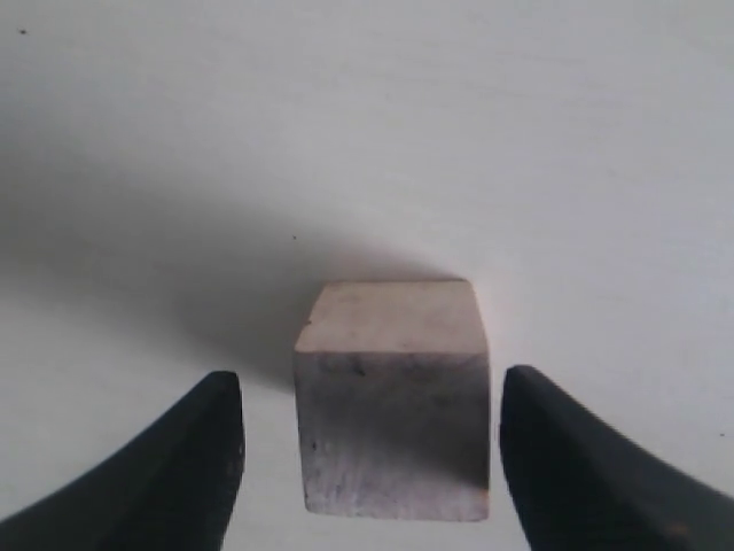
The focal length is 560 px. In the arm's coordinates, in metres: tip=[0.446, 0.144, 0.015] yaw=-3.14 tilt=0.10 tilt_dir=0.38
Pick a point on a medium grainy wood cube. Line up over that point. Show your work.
Medium grainy wood cube: at (393, 362)
Going straight down, the gripper lands at: (372, 412)
Error right in the image ≈ 0.004 m
Error up in the image ≈ 0.015 m
Image right, in the arm's axes = (cos(yaw), sin(yaw)) = (cos(-3.14), sin(-3.14)) = (-1.000, -0.002)
Image up, in the arm's axes = (-sin(yaw), cos(yaw)) = (0.002, -1.000)
Move = error right × image right + error up × image up = 0.004 × (-1.000, -0.002) + 0.015 × (0.002, -1.000) = (-0.004, -0.015) m
New position = tip + move = (0.446, 0.144) + (-0.004, -0.015) = (0.442, 0.129) m
Distance to move = √((-0.004)² + (-0.015)²) = 0.016 m
Lined up to begin with (within 0.02 m)? 0.016 < 0.02, so yes
